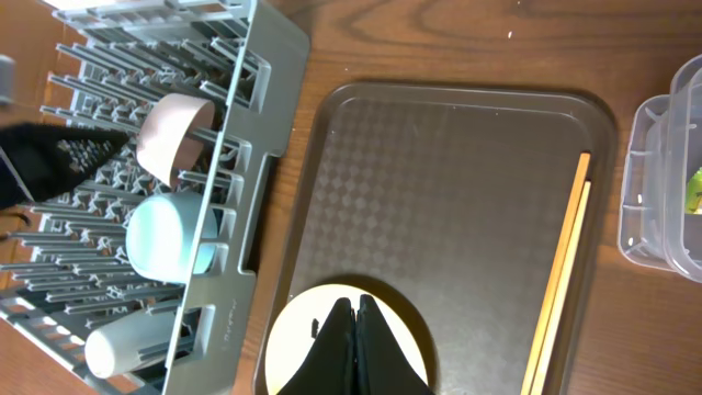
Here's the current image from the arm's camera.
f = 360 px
The range from the camera to point (477, 66) is 36.4 cm.
Point (466, 256) and point (106, 280) differ in depth, and the closer of them is point (466, 256).
Depth-wise, point (223, 201) exceeds point (538, 100) by 7.7 cm.
Comparing how far point (348, 78) and point (472, 374) are from the camera, the nearer is point (472, 374).
The actual distance between point (348, 78) and point (223, 201) is close to 20.8 cm.
The 3D distance between point (477, 66) and point (106, 280) comes to 59.3 cm.
